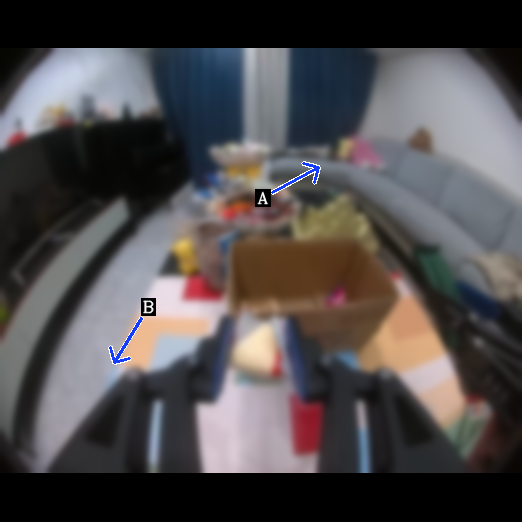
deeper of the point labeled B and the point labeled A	the point labeled A
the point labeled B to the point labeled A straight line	212.8 cm
